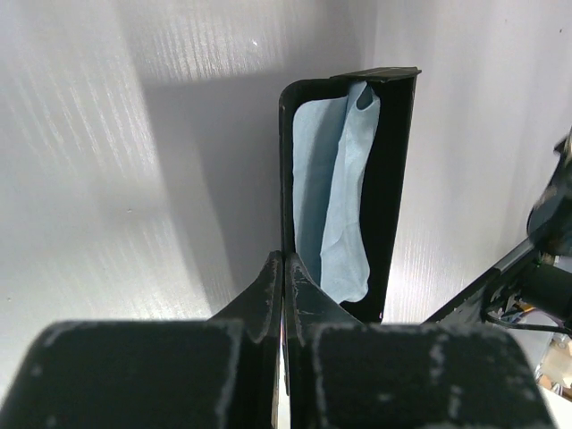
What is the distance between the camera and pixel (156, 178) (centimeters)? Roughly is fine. 15 centimeters
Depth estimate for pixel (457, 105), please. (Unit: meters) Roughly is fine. 0.27 meters
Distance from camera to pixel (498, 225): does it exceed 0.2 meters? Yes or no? Yes
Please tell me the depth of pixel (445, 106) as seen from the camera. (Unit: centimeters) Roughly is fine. 26 centimeters
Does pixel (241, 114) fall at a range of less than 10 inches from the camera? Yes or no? Yes
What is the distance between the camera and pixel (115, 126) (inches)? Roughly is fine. 5 inches
